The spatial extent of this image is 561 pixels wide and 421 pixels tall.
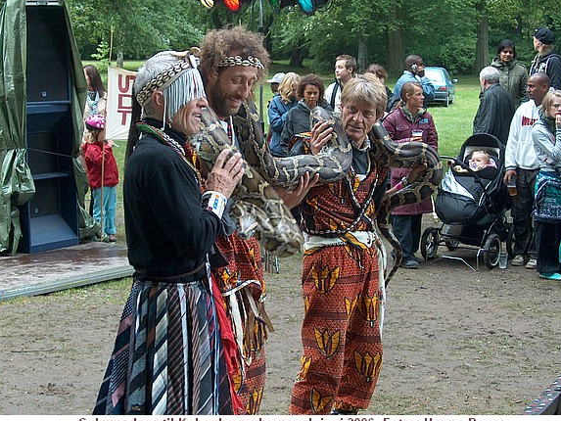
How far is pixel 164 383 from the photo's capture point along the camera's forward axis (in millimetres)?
3277

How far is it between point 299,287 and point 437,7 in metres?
24.6

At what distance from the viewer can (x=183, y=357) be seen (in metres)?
3.30

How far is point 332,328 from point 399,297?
12.2ft

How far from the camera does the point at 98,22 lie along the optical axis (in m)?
20.4

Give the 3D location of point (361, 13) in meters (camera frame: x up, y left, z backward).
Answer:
(7.09, -2.92, -30.93)

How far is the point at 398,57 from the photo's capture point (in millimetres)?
34171

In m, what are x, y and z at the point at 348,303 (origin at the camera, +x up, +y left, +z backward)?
(-0.49, -0.36, -4.53)

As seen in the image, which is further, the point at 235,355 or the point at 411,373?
the point at 411,373

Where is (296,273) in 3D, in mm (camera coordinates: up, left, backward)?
(-658, -163, -8967)

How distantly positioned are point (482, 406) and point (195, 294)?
265cm

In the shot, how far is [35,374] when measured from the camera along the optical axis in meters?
5.89

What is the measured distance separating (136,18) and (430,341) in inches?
613

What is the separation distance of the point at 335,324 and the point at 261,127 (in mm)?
1103

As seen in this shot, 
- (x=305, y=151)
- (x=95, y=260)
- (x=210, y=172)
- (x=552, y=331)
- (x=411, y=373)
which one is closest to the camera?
(x=210, y=172)

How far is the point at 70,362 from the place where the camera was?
6128 mm

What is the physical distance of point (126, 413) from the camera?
332 cm

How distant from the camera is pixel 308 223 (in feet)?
15.2

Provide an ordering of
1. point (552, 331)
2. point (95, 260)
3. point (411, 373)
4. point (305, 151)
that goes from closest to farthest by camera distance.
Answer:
1. point (305, 151)
2. point (411, 373)
3. point (552, 331)
4. point (95, 260)

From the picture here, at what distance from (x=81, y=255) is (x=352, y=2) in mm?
23291

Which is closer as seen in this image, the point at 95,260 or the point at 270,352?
the point at 270,352

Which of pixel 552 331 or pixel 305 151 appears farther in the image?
pixel 552 331

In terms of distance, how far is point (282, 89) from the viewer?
34.5 feet
